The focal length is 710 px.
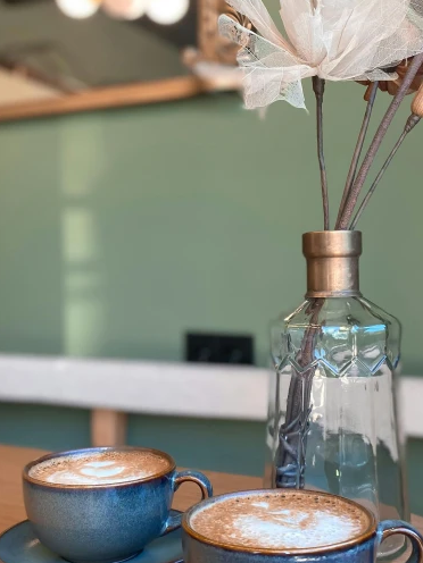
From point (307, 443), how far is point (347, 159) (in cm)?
70

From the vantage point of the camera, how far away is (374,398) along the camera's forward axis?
2.00ft

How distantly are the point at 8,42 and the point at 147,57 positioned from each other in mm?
358

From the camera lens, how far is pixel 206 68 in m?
1.30

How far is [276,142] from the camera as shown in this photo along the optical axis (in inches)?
49.6

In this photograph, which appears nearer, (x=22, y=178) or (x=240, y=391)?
(x=240, y=391)

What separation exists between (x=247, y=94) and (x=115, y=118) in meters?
0.84

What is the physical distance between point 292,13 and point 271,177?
2.21 feet

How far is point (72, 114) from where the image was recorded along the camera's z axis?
1.46 m

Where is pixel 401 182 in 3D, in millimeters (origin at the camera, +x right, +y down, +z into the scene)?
(312, -163, 1149)

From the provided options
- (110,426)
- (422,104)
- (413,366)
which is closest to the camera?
(422,104)

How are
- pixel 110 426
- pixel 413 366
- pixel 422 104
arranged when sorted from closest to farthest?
pixel 422 104
pixel 413 366
pixel 110 426

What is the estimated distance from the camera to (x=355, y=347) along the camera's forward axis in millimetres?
601

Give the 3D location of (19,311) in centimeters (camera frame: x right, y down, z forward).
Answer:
(-41, 7, 155)

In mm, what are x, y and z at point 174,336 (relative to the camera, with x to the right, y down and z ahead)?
(-71, 106, 1365)

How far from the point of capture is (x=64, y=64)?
145 cm

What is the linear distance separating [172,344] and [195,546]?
3.15 feet

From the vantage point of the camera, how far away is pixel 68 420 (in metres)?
1.46

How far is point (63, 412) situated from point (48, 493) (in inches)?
38.4

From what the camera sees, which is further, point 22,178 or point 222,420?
point 22,178

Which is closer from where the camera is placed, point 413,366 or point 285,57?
point 285,57

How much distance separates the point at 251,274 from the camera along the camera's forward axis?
4.23ft

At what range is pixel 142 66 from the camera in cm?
136
